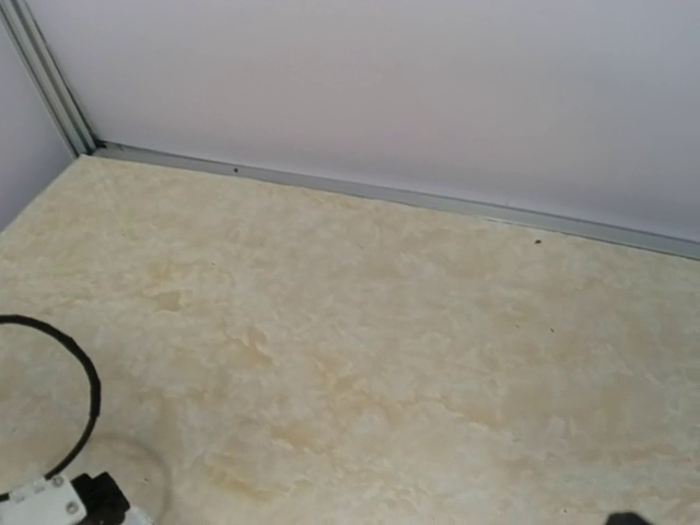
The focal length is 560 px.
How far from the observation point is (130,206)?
25.96 inches

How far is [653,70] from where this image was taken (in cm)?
40.2

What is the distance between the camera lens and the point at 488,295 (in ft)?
1.569

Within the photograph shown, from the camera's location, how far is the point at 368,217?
57.2cm

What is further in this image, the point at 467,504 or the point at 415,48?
the point at 415,48

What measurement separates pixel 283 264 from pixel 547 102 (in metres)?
0.290

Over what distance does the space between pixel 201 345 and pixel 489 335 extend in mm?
252

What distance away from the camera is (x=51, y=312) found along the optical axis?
0.556 metres

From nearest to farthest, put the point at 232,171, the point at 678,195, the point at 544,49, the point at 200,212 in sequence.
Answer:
1. the point at 544,49
2. the point at 678,195
3. the point at 200,212
4. the point at 232,171

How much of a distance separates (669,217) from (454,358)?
0.258 metres

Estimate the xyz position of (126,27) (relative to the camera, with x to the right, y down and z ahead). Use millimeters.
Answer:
(-263, -283, 616)

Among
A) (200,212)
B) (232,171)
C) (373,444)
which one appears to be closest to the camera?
(373,444)

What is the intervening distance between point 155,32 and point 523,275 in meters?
0.485

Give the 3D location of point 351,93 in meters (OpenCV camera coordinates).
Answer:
(0.007, -0.172, 0.553)

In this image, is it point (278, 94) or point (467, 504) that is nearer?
point (467, 504)

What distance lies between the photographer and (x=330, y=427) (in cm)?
41.7

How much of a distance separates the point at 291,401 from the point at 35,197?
567 mm

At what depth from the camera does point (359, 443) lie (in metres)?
0.404

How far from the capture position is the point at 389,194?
603 mm

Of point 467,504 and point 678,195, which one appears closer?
point 467,504

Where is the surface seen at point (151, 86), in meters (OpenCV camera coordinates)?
(-0.247, -0.225, 0.674)

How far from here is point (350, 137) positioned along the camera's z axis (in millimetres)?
597

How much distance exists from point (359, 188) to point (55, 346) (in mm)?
364
